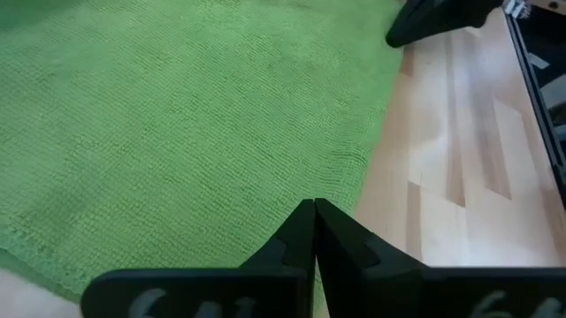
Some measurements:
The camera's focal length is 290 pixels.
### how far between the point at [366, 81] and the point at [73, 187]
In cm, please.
I'd say 19.0 cm.

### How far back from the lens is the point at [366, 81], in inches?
The depth is 8.4 in.

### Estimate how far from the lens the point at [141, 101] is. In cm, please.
14.7 cm, roughly.

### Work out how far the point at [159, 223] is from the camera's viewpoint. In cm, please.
Roughly 12.2 cm.

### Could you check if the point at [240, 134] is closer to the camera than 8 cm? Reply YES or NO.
NO

